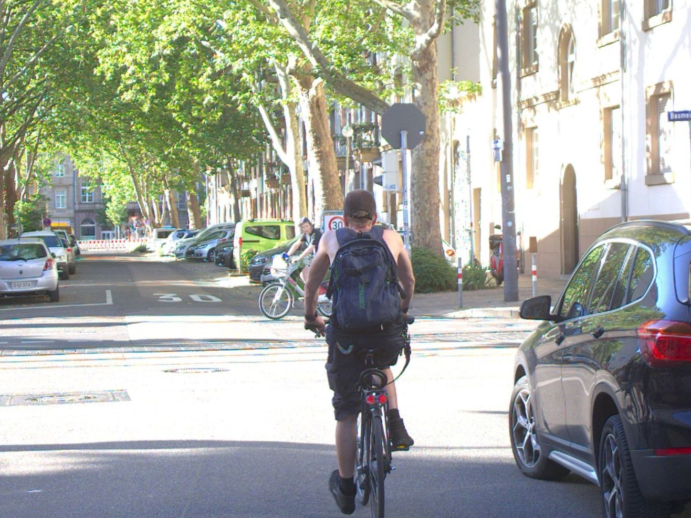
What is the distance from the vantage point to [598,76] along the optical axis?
41.9m

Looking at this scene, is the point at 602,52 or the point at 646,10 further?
the point at 602,52

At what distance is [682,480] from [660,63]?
29.9 m

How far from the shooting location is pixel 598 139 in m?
42.1

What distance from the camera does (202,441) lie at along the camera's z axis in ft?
44.3

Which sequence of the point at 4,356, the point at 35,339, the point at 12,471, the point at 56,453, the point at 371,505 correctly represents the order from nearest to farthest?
the point at 371,505
the point at 12,471
the point at 56,453
the point at 4,356
the point at 35,339

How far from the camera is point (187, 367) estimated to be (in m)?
21.4

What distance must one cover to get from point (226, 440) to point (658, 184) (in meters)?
25.2

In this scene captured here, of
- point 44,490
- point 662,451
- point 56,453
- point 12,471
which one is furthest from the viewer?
point 56,453

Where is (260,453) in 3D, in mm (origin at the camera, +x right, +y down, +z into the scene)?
(-603, 1368, 12703)

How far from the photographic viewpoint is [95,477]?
465 inches

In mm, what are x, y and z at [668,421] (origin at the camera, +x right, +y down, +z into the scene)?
(1462, 733, 8165)

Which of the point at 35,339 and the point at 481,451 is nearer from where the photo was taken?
the point at 481,451

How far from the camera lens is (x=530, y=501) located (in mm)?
10779

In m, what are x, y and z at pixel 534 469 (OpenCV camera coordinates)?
(1.20, 1.34, 11.47)

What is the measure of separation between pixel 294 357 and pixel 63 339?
6.09 meters

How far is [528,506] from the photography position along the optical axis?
1052 centimetres

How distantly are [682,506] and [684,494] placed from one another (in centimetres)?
7

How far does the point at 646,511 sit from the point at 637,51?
3139 cm

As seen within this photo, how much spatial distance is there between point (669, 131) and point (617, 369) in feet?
94.6

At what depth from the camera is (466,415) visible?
1549 cm

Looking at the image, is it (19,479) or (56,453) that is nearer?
(19,479)

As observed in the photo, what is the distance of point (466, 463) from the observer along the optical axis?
1243 centimetres
